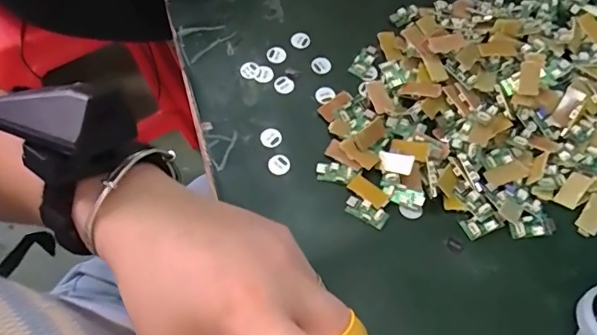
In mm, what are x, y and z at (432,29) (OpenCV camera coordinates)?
(118, -122, 421)

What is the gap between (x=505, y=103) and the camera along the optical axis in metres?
0.391

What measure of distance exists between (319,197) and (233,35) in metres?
0.171

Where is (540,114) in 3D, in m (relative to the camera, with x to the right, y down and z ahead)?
(0.199, -0.044, 0.392)

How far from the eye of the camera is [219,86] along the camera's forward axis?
15.89 inches

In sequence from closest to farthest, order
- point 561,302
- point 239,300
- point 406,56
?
point 239,300, point 561,302, point 406,56

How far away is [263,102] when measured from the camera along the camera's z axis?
400 mm

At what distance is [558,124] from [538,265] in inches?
4.88

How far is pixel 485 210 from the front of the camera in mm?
353

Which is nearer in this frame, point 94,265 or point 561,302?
point 561,302

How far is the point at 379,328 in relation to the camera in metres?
0.345

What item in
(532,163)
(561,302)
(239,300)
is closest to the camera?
(239,300)

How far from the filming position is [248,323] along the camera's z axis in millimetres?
194

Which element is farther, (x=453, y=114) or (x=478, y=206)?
(x=453, y=114)

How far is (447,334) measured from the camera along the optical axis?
0.341m

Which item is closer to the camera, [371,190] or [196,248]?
[196,248]

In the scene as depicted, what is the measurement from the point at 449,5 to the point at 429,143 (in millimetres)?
148

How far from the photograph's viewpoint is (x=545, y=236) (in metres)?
0.351

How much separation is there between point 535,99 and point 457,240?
0.138 metres

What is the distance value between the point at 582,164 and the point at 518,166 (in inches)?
1.87

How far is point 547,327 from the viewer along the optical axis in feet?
1.089

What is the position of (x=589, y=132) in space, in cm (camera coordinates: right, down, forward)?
(23.7, -2.9, 38.9)

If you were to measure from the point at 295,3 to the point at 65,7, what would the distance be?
480mm
